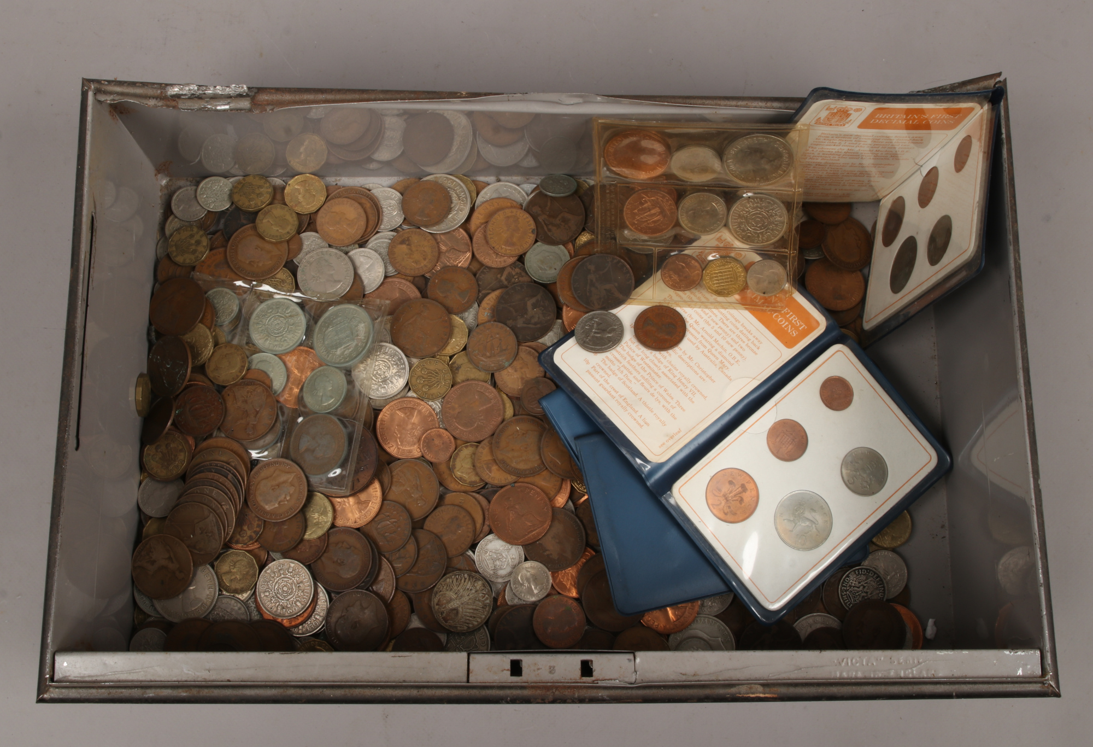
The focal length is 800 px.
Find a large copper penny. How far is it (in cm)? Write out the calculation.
Pixel: (162, 566)
Opposite edges: (158, 535), (165, 598)
Size in the image = sqrt((165 - 158)^2 + (598 - 535)^2) = 63 px
Actual size: about 3.0 cm
Distance from the camera = focal length * actual size / size in the image = 800 * 3.0 / 63 = 38.1 cm
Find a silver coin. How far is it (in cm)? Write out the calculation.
Pixel: (703, 635)
Opposite edges: (668, 638), (731, 634)
Size in the image = sqrt((731 - 668)^2 + (638 - 634)^2) = 63 px
Actual size: about 3.1 cm
Distance from the camera = focal length * actual size / size in the image = 800 * 3.1 / 63 = 39.4 cm
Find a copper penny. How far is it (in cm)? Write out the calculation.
Pixel: (602, 281)
Opposite edges: (573, 287), (633, 275)
Size in the image = sqrt((633 - 573)^2 + (287 - 275)^2) = 61 px
Actual size: about 3.1 cm
Distance from the camera = focal length * actual size / size in the image = 800 * 3.1 / 61 = 40.7 cm
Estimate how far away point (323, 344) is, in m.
0.404
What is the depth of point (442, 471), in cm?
40.3
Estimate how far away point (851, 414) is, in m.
0.379
